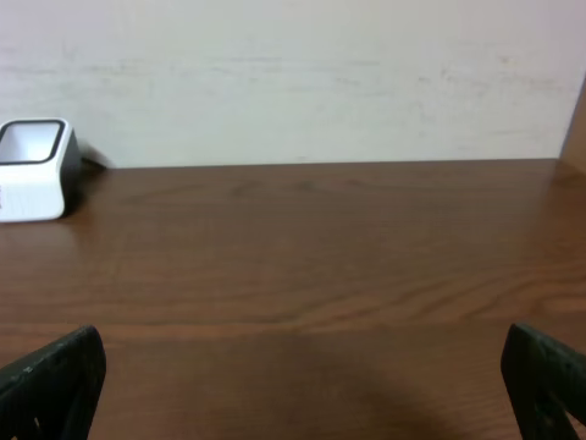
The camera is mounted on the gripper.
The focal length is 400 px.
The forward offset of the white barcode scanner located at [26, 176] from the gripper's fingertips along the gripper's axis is 32 centimeters.
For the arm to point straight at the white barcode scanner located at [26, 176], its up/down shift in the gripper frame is 6 centimeters down.
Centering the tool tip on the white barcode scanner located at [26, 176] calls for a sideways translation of 29 centimeters to the left.
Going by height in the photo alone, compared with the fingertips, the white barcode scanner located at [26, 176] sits higher.
